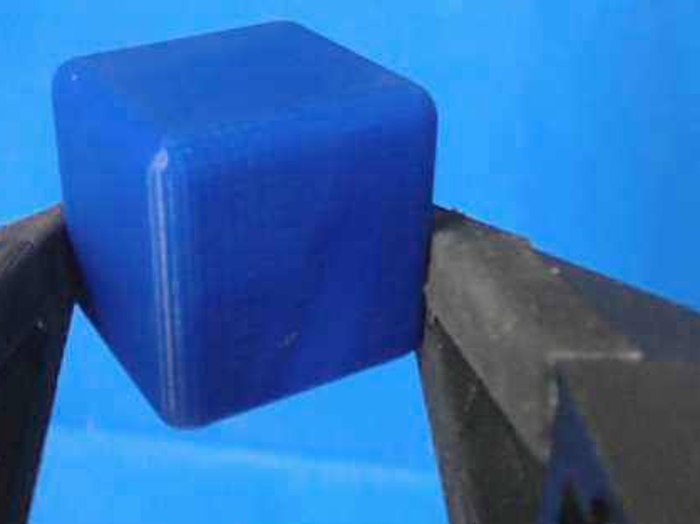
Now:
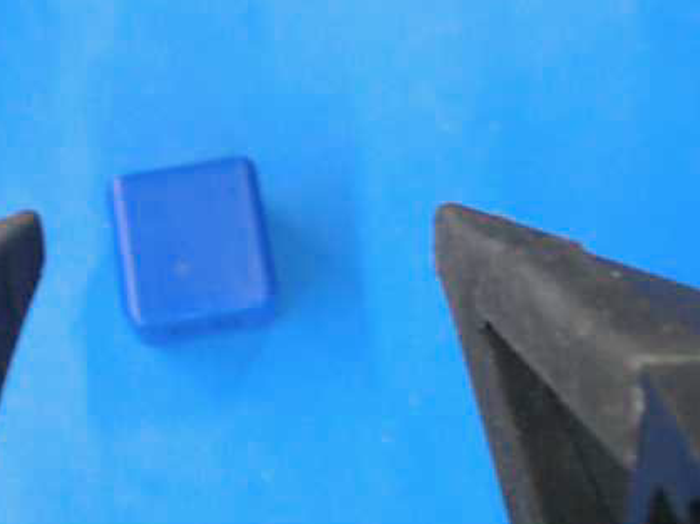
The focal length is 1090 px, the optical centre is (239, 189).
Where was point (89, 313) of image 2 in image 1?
[50, 171]
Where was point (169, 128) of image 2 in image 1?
[136, 28]
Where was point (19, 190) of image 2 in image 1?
[0, 60]
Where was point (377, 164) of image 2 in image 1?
hidden
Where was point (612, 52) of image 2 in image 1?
[508, 21]
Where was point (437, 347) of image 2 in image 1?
hidden
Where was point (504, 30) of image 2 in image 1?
out of view
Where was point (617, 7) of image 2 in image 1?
out of view
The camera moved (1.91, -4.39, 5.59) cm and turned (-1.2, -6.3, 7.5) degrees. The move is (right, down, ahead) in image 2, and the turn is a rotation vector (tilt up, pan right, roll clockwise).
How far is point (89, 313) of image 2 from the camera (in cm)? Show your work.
Same point in image 1: (50, 171)
Lens distortion: small
Without the rotation = (50, 171) rotated by (1.2, 6.3, -7.5) degrees = (169, 165)
Shift in y = 165 - 313 = -148 px
Pixels from centre = 165 - 189 = -24 px
Depth = (focal length * move down - pixels from centre * move ahead) / shift = (1090 * (-4.39) - (-24) * 5.59) / (-148) = (-4785.1 - (-134.16)) / (-148) = -4650.94 / (-148) = 31.4 cm
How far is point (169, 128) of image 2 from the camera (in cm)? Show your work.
Same point in image 1: (136, 28)
Lens distortion: small
Without the rotation = (136, 28) rotated by (1.2, 6.3, -7.5) degrees = (234, 13)
Shift in y = 13 - 128 = -115 px
Pixels from centre = 13 - 189 = -176 px
Depth = (focal length * move down - pixels from centre * move ahead) / shift = (1090 * (-4.39) - (-176) * 5.59) / (-115) = (-4785.1 - (-983.84)) / (-115) = -3801.26 / (-115) = 33.1 cm
